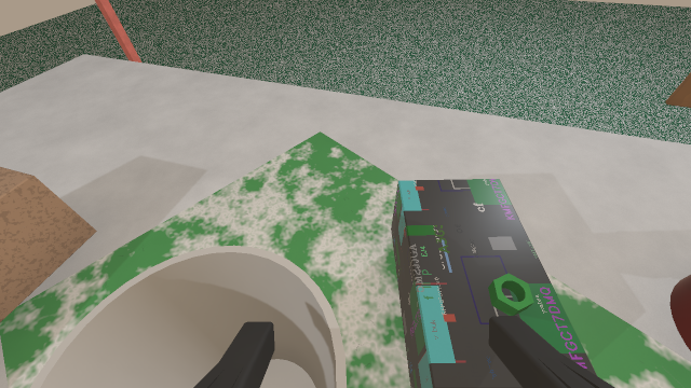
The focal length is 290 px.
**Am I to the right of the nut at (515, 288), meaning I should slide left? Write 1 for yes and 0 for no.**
0

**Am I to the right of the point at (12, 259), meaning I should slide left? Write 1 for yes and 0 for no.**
1

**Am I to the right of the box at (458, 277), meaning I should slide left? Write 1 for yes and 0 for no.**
0

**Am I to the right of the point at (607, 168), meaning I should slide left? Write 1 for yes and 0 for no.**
0

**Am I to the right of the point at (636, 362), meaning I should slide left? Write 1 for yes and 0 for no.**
0

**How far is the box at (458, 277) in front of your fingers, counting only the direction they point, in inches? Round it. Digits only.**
2

